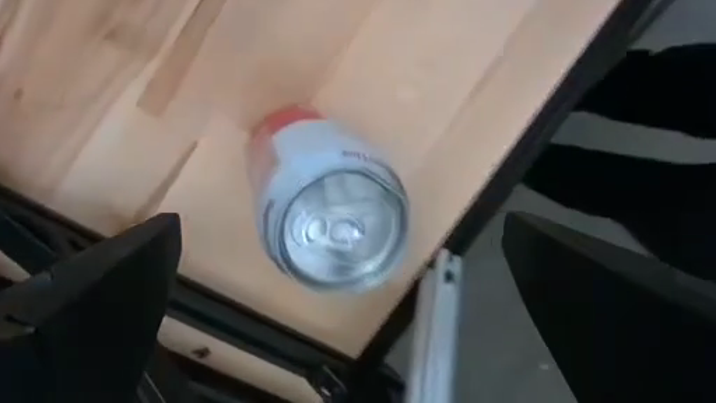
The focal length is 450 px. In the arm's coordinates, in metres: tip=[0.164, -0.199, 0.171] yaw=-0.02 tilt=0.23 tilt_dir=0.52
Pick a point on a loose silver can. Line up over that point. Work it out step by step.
Loose silver can: pixel (330, 214)
Going straight down, the gripper lands at: (290, 154)
Gap right in the image ≈ 0.013 m
Gap up in the image ≈ -0.022 m
Image right, in the arm's axes = (cos(yaw), sin(yaw)) = (cos(-0.02), sin(-0.02)) = (1.000, -0.020)
Image up, in the arm's axes = (-sin(yaw), cos(yaw)) = (0.020, 1.000)
Move = gap right × image right + gap up × image up = 0.013 × (1.000, -0.020) + (-0.022) × (0.020, 1.000) = (0.013, -0.022) m
Goal = tip + move = (0.164, -0.199) + (0.013, -0.022) = (0.177, -0.221) m
Length of the move = √(0.013² + (-0.022)²) = 0.026 m
Already lined up (within 0.02 m)? 0.026 ≥ 0.02, so no
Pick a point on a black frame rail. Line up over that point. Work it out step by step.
Black frame rail: pixel (513, 170)
Going straight down, the gripper lands at: (290, 154)
Gap right in the image ≈ 0.185 m
Gap up in the image ≈ -0.045 m
Image right, in the arm's axes = (cos(yaw), sin(yaw)) = (cos(-0.02), sin(-0.02)) = (1.000, -0.020)
Image up, in the arm's axes = (-sin(yaw), cos(yaw)) = (0.020, 1.000)
Move = gap right × image right + gap up × image up = 0.185 × (1.000, -0.020) + (-0.045) × (0.020, 1.000) = (0.184, -0.049) m
Goal = tip + move = (0.164, -0.199) + (0.184, -0.049) = (0.348, -0.248) m
Length of the move = √(0.184² + (-0.049)²) = 0.190 m
Already lined up (within 0.02 m)? 0.190 ≥ 0.02, so no
